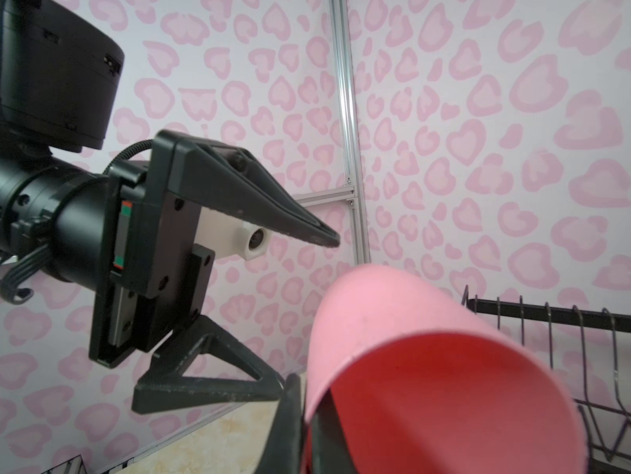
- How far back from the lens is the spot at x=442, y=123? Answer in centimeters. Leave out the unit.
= 55.1
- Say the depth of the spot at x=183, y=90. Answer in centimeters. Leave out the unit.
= 54.6
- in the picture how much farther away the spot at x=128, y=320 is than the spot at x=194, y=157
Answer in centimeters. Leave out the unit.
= 3.2
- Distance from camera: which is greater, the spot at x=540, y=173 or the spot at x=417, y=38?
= spot at x=417, y=38
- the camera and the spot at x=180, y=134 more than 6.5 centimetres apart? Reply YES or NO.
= YES
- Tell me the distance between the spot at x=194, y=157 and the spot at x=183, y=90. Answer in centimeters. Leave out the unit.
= 56.5
